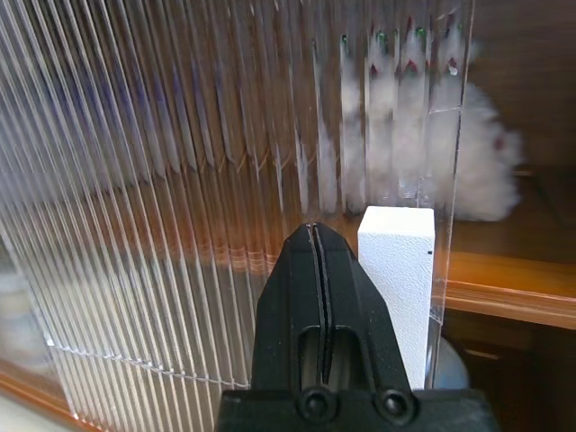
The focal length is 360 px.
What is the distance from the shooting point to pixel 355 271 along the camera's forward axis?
8.4 cm

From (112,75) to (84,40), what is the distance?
21 millimetres

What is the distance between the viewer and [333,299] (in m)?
0.073

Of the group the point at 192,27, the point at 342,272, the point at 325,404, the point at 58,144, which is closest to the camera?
the point at 325,404

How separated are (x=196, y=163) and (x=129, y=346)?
0.145 meters

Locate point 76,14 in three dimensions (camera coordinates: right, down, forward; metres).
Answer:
(-0.097, -0.094, 0.163)

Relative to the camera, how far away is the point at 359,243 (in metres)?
0.115

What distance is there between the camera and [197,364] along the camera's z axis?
220 mm

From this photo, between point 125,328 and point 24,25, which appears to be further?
point 125,328

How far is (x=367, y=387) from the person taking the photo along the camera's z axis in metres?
0.062

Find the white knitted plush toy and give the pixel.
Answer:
(481, 171)

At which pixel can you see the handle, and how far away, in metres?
(396,271), 0.100 metres

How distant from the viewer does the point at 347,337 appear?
0.228ft

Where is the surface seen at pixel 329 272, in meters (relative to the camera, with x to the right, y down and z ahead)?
(0.011, 0.013, 0.081)

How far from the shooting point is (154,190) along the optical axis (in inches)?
7.33

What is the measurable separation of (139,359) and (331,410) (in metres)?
0.215

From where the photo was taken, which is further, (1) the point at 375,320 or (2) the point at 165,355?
(2) the point at 165,355

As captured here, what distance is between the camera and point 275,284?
3.08 inches
